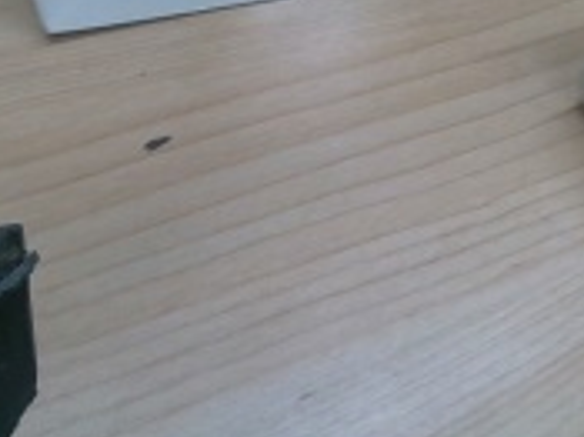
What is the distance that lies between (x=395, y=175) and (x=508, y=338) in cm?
5.0

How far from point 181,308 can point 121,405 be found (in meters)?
0.025

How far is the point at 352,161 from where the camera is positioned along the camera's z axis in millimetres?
191

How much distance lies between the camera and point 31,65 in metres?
0.196

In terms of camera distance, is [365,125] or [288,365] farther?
[365,125]

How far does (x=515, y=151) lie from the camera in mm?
201

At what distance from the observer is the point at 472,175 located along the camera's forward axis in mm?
194

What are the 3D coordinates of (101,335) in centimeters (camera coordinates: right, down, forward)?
(-4.1, 2.5, 15.3)

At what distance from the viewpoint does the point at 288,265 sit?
170 millimetres

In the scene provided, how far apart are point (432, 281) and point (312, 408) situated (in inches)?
1.72

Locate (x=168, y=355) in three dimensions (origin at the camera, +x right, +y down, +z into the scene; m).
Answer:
(-0.026, 0.029, 0.152)

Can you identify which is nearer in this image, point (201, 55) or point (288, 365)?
point (288, 365)

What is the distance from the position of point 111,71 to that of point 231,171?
0.047 meters

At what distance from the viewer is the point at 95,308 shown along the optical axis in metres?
0.156

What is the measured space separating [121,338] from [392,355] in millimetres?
59

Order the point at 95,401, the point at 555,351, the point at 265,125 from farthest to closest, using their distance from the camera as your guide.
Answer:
the point at 265,125
the point at 555,351
the point at 95,401

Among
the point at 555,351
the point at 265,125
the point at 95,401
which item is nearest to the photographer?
the point at 95,401

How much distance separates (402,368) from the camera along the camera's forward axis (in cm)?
15.8

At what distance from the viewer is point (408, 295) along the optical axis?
0.169 metres

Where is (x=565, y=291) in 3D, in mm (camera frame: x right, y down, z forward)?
(65, 18, 176)

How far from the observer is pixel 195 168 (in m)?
0.183

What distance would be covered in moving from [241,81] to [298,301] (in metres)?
0.071
